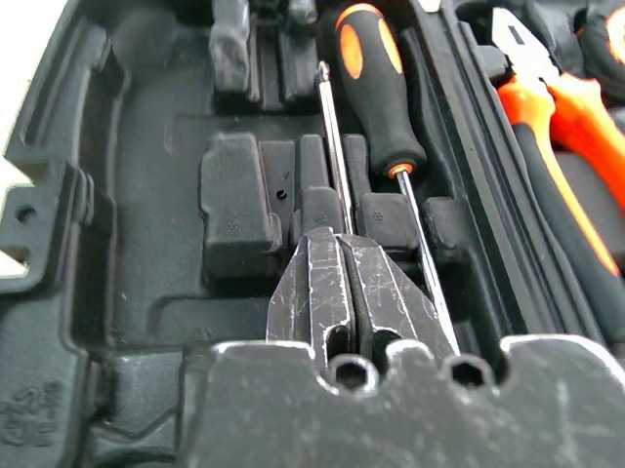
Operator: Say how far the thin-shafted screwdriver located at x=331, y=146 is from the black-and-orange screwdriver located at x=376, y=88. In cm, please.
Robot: ~3.2 cm
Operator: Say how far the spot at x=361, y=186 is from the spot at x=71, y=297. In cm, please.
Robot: ~8.9 cm
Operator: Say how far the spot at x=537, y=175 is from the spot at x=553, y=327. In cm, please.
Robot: ~5.2 cm
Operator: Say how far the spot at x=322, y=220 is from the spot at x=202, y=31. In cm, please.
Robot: ~11.2 cm
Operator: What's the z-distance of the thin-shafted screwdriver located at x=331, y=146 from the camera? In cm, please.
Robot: ~13.2 cm
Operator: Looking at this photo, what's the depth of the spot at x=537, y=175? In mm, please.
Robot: ~128 mm
